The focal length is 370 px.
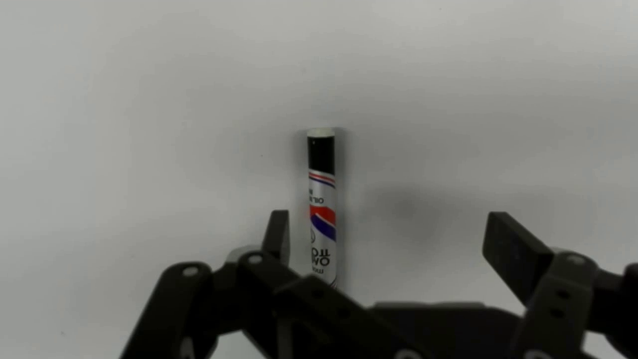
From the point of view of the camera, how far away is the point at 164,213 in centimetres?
22.8

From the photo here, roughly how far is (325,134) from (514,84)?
112mm

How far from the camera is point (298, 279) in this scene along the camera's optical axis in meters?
0.098

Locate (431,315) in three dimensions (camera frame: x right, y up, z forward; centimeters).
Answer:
(2.8, -3.4, 9.3)

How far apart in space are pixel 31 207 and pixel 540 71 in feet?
1.033

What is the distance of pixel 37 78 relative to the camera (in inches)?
8.22

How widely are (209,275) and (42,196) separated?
18.4 centimetres

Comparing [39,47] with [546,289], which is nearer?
[546,289]

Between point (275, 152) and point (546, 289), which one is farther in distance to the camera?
point (275, 152)

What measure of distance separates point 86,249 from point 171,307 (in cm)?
18.1

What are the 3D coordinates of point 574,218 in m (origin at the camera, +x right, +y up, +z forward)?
(0.159, -0.023, 0.228)

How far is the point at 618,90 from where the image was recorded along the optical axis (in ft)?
0.687

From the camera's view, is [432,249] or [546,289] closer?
[546,289]

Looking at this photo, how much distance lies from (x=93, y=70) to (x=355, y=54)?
0.148 metres

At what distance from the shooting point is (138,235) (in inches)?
9.14

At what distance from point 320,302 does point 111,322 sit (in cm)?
22.3

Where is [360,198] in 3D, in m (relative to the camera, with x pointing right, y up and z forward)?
(0.024, -0.011, 0.226)

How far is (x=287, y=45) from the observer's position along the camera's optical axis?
0.671ft

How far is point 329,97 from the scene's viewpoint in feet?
0.693

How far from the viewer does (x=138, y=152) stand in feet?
0.719

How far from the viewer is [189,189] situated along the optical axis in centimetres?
22.5
